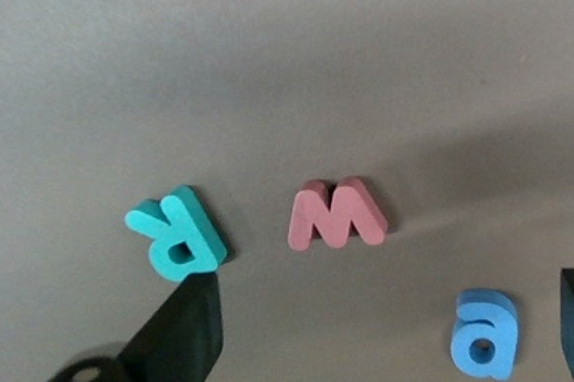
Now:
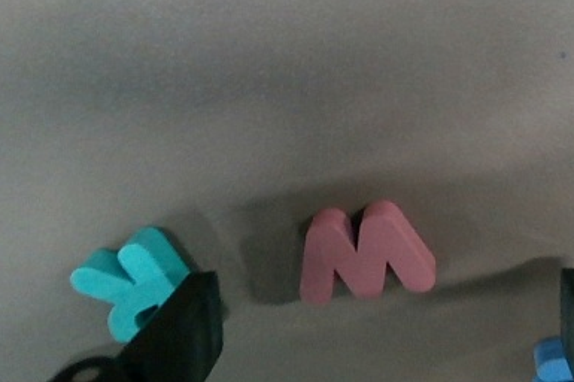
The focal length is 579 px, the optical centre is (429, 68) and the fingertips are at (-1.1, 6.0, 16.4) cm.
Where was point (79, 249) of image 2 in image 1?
[132, 199]
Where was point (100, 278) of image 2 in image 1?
[146, 219]
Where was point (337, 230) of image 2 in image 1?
[317, 195]
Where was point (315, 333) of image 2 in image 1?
[297, 273]
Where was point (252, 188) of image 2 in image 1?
[260, 160]
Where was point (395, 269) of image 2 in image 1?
[357, 227]
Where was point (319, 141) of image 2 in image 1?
[310, 129]
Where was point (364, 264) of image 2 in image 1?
[334, 222]
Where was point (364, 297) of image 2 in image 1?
[334, 246]
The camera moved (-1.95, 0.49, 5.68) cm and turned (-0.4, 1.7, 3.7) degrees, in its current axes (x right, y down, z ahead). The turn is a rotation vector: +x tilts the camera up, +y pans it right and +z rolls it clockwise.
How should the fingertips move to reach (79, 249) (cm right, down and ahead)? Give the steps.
Same point in image 1: (132, 199)
Lens distortion: small
Without the rotation = (132, 199) rotated by (0.4, -1.7, -3.7) degrees = (120, 216)
Disparity in x = 120 − 79 = 41 px
Pixels from centre = 120 − 429 = -309 px
Depth = (focal length × move right − pixels from centre × move ahead) ÷ disparity = (579 × (-1.95) − (-309) × 5.68) ÷ 41 = (-1129.05 − (-1755.12)) ÷ 41 = 626.07 ÷ 41 = 15.3 cm
Right of the camera = (x − centre x) × depth ÷ focal length = (79 − 429) × 15.3 ÷ 579 = -9.2 cm
Down from the camera = (y − centre y) × depth ÷ focal length = (249 − 68) × 15.3 ÷ 579 = 4.8 cm
From the fingertips = (right, down, depth) − fingertips = (-9.2, 4.8, 15.3) − (-1.1, 6.0, 16.4) = (-8.1, -1.2, -1.1) cm
Between the fingers? no
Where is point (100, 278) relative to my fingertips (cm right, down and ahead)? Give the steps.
Same point in image 1: (146, 219)
Lens distortion: small
Without the rotation = (146, 219) rotated by (0.4, -1.7, -3.7) degrees = (135, 236)
Disparity in y = 236 − 278 = -42 px
Pixels from centre = 236 − 68 = 168 px
Depth = (focal length × move down − pixels from centre × move ahead) ÷ disparity = (579 × 0.49 − 168 × 5.68) ÷ (-42) = (283.71 − 954.24) ÷ (-42) = -670.53 ÷ (-42) = 16.0 cm
Right of the camera = (x − centre x) × depth ÷ focal length = (100 − 429) × 16.0 ÷ 579 = -9.1 cm
Down from the camera = (y − centre y) × depth ÷ focal length = (278 − 68) × 16.0 ÷ 579 = 5.8 cm
From the fingertips = (right, down, depth) − fingertips = (-9.1, 5.8, 16.0) − (-1.1, 6.0, 16.4) = (-8.0, -0.2, -0.4) cm
Between the fingers? no
